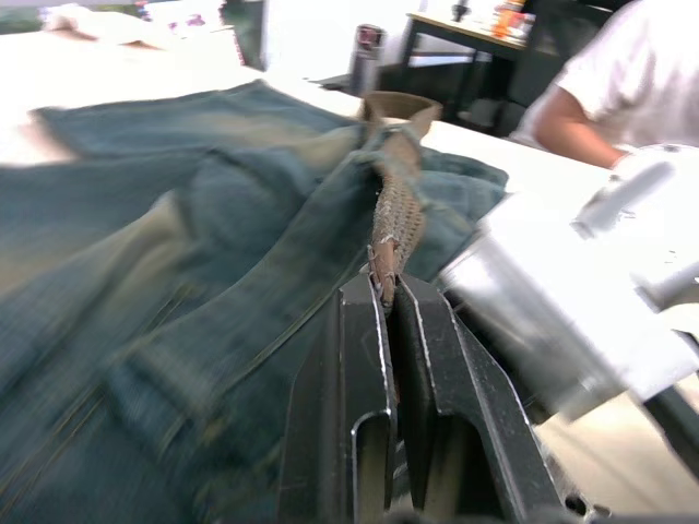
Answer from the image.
> Could you check which is nearer to the camera, the braided belt near [395, 213] or the spot at [42, 498]? Format: JSON
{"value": "braided belt near [395, 213]"}
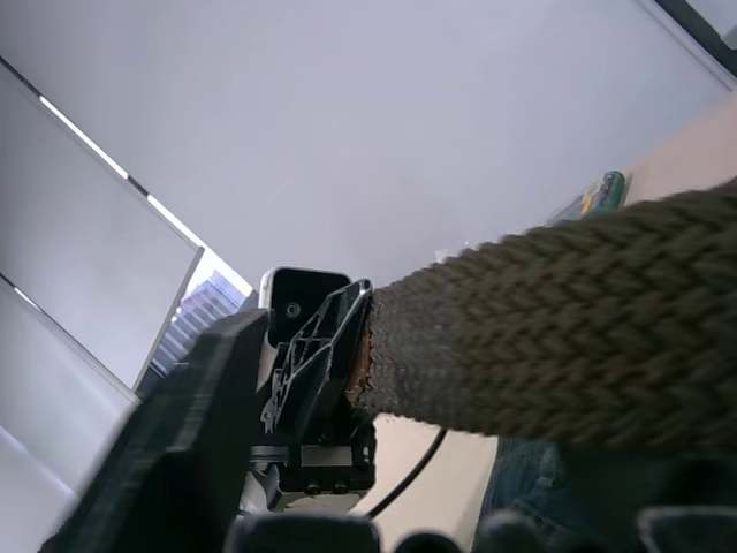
> Could you check which is nearer to the camera, the braid near [563, 335] or the spot at [494, 40]? Format: JSON
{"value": "braid near [563, 335]"}
